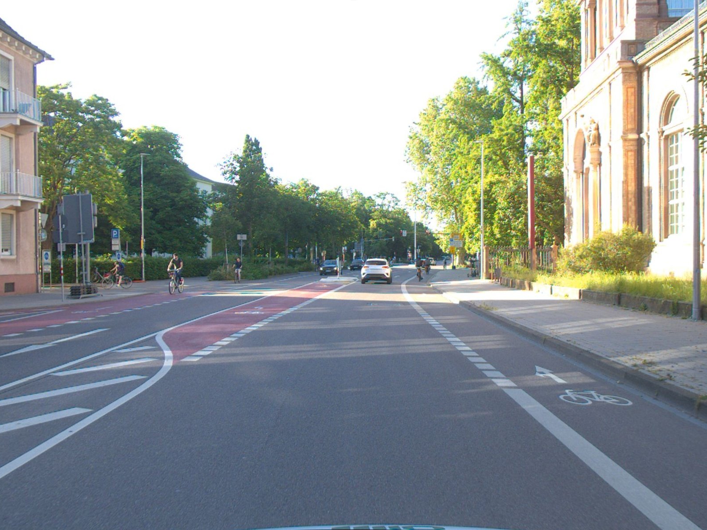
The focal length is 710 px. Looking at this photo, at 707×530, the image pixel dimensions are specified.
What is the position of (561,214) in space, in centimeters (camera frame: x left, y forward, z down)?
(-1392, 4784, -322)

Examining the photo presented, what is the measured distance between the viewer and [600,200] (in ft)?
120

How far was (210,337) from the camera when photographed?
13.9 meters

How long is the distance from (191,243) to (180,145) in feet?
32.1

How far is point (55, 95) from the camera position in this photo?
46.4 metres

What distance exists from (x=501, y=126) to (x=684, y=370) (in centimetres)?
5509

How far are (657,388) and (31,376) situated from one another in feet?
25.4

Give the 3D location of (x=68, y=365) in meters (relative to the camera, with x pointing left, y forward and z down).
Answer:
(4.02, 10.08, 1.36)

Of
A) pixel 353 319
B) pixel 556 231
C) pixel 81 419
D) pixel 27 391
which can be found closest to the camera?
pixel 81 419

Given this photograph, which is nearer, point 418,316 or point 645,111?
point 418,316

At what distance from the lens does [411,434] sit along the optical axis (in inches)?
251

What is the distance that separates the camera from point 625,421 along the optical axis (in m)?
7.06

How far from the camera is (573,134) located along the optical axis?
139 ft

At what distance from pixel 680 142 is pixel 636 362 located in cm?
2279

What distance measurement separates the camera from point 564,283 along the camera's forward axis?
2562cm

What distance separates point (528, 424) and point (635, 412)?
4.66 feet

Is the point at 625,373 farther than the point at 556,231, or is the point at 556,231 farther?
the point at 556,231

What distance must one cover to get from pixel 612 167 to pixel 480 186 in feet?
46.9

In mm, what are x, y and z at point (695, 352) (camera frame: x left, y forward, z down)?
(-5036, 10529, 1226)

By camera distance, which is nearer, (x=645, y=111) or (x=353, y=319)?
(x=353, y=319)

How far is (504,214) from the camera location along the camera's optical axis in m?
47.0

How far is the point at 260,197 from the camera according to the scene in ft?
208

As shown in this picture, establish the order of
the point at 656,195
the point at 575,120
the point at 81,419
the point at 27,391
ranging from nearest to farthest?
the point at 81,419
the point at 27,391
the point at 656,195
the point at 575,120
